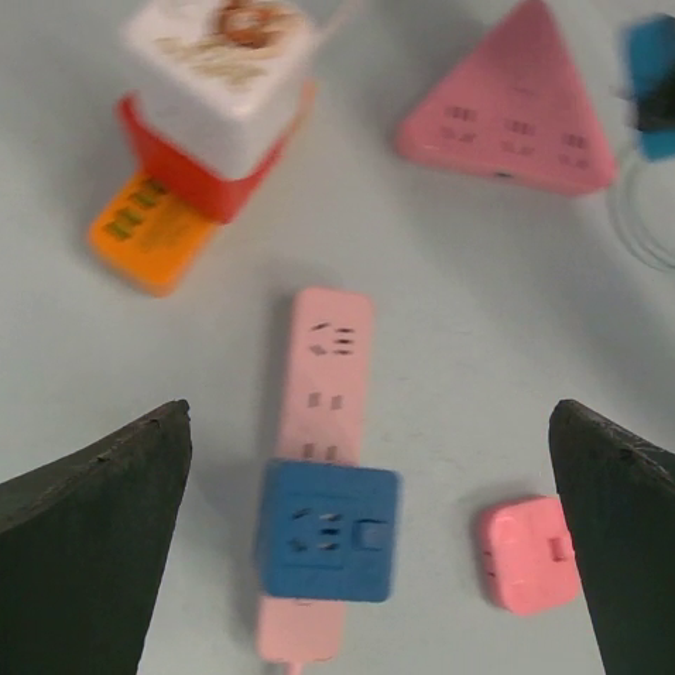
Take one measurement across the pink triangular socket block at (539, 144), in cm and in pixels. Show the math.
Physical size ~ 12.2 cm
Edges: (459, 64), (588, 193)
Size in the image = sqrt((588 - 459)**2 + (193 - 64)**2) = 182 px
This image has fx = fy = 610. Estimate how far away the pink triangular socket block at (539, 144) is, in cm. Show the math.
Distance from the camera = focal length * physical size / size in the image = 610 * 12.2 / 182 = 40.9 cm
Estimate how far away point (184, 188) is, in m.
0.31
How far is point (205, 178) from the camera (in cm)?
28.6
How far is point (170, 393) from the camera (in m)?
0.34
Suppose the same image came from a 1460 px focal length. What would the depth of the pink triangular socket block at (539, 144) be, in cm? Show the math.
Distance from the camera = focal length * physical size / size in the image = 1460 * 12.2 / 182 = 97.9 cm
